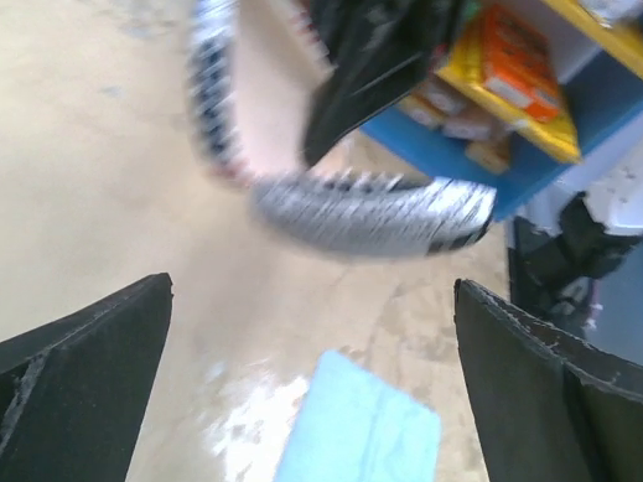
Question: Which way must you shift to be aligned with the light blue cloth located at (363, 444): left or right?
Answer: Should be right.

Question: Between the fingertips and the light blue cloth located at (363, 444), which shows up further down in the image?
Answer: The light blue cloth located at (363, 444) is further down in the image.

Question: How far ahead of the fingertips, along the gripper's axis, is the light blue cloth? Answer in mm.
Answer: About 41 mm.

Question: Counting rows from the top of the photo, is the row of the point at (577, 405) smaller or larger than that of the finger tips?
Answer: The row number is larger for the point at (577, 405).

